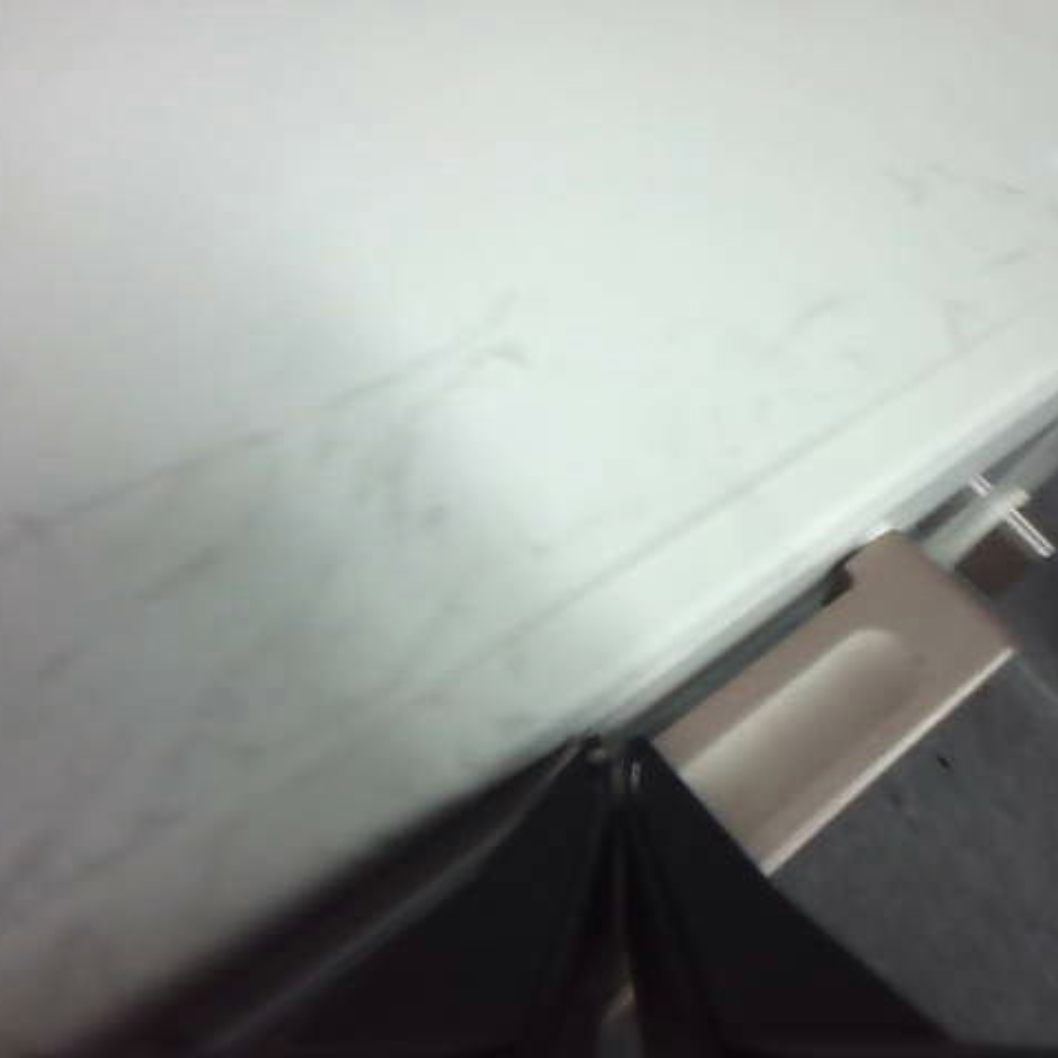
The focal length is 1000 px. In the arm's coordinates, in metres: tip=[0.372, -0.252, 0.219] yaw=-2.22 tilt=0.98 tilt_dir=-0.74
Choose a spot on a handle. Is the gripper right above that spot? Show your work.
Handle: pixel (847, 715)
Where the gripper would land: (617, 732)
Error right in the picture: about 0.032 m
Error up in the picture: about 0.004 m
Picture right, in the arm's axes = (cos(yaw), sin(yaw)) = (cos(-2.22), sin(-2.22)) = (-0.605, -0.797)
Picture up, in the arm's axes = (-sin(yaw), cos(yaw)) = (0.797, -0.605)
Move = error right * picture right + error up * picture up = 0.032 * (-0.605, -0.797) + 0.004 * (0.797, -0.605) = (-0.016, -0.028) m
Goal = tip + move = (0.372, -0.252) + (-0.016, -0.028) = (0.356, -0.280) m
Length of the move = sqrt((-0.016)^2 + (-0.028)^2) = 0.032 m
Lined up (within 0.02 m)? 0.032 >= 0.02, so no
